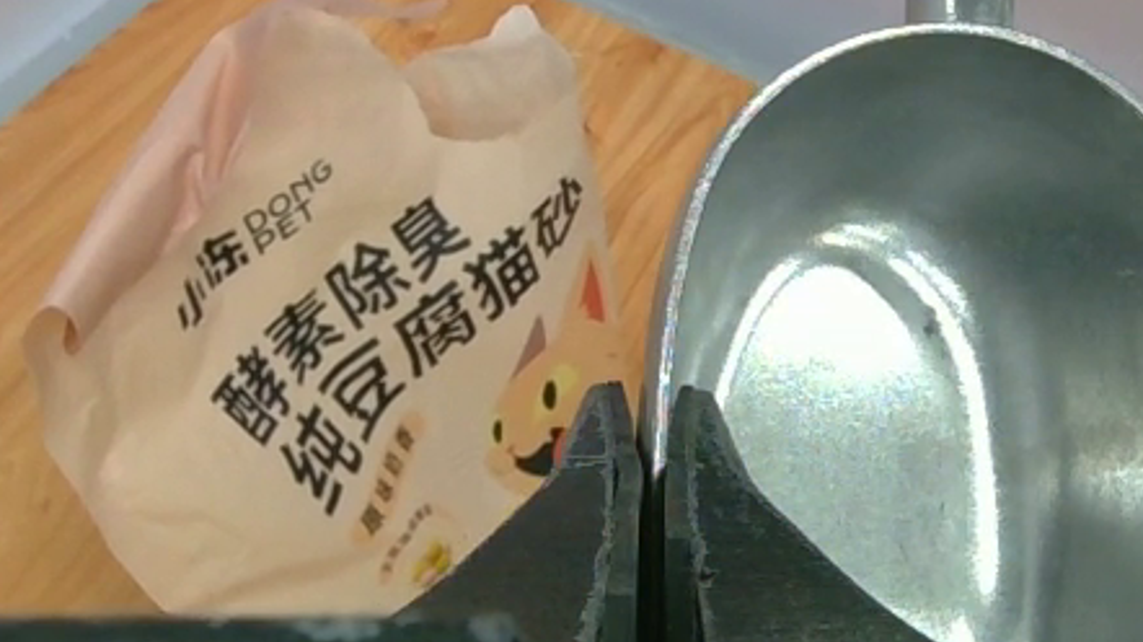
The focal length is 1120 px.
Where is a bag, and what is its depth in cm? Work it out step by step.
Location: (327, 337)
Endpoints: (142, 583), (542, 33)
Apparent size = sqrt((542 - 142)^2 + (583 - 33)^2) = 680 px
Physical size ≈ 21.3 cm
Distance = focal length * physical size / apparent size = 1120 * 21.3 / 680 = 35.1 cm
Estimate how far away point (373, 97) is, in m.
0.348
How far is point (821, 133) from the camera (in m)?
0.145
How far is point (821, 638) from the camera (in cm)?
7.5
